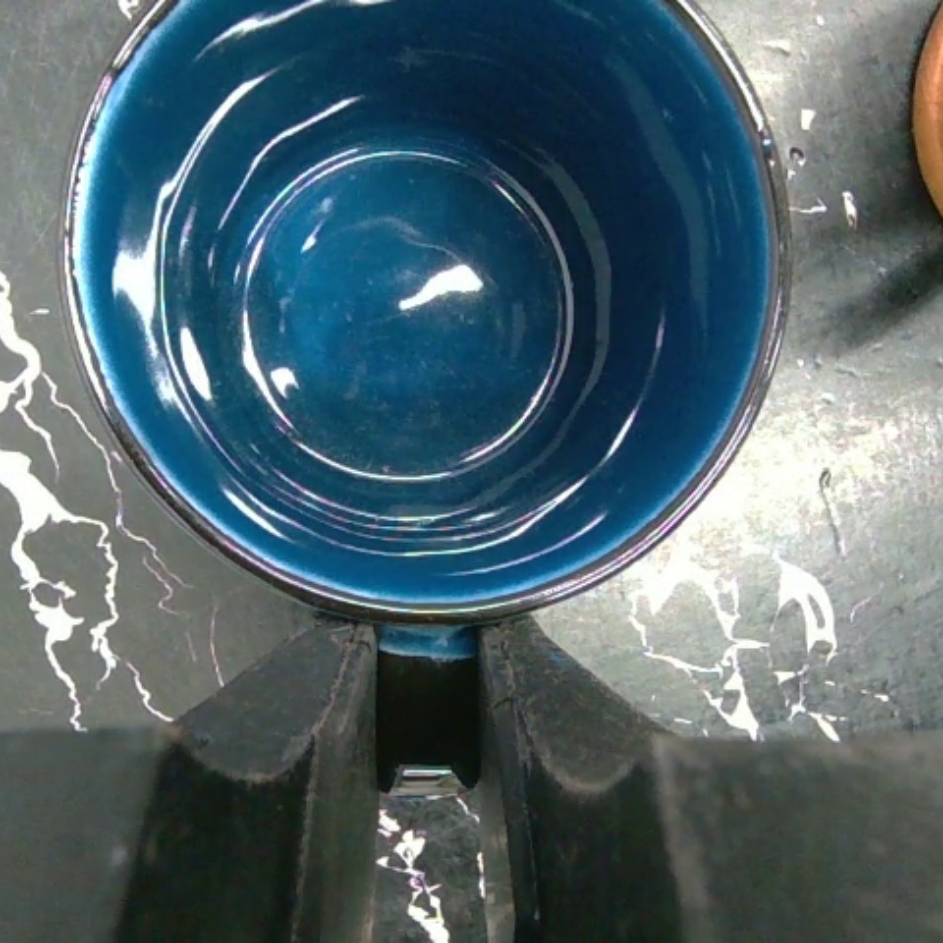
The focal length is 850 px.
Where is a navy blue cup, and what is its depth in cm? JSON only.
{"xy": [425, 234], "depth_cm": 14.7}
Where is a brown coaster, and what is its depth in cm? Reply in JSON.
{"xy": [940, 146], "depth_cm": 19.9}
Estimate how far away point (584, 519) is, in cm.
11.9
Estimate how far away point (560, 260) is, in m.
0.14
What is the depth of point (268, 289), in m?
0.14
